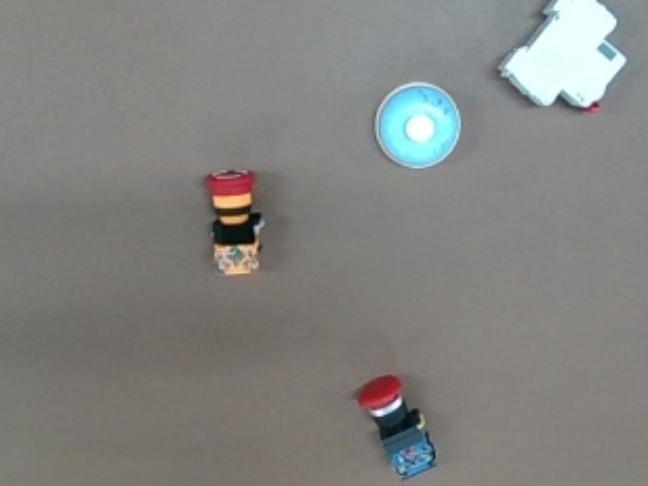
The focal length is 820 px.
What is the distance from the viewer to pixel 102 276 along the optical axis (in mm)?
661

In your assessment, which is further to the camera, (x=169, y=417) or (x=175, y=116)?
(x=169, y=417)

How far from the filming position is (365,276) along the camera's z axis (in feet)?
2.14

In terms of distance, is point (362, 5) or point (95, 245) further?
point (95, 245)

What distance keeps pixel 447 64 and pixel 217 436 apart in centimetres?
35.6

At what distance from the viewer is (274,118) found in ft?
2.07

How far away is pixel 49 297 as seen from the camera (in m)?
0.67

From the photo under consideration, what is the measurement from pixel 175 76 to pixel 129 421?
11.34 inches

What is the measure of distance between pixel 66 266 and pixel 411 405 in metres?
0.30

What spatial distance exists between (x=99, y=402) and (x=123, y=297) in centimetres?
9.5

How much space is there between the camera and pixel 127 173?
64.4 centimetres

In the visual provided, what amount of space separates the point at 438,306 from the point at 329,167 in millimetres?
142

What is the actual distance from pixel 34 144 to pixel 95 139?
4.9 cm

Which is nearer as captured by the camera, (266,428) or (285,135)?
(285,135)

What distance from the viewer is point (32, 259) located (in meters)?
0.66

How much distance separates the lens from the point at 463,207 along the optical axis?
639mm

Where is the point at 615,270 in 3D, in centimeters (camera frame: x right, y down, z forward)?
(23.2, 2.2, 64.3)

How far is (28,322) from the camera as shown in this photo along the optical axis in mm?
671

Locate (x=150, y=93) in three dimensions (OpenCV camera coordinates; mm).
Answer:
(-134, -115, 631)

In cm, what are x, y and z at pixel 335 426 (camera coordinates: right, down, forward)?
(1.0, 15.3, 67.8)

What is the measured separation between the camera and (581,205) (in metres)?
0.63
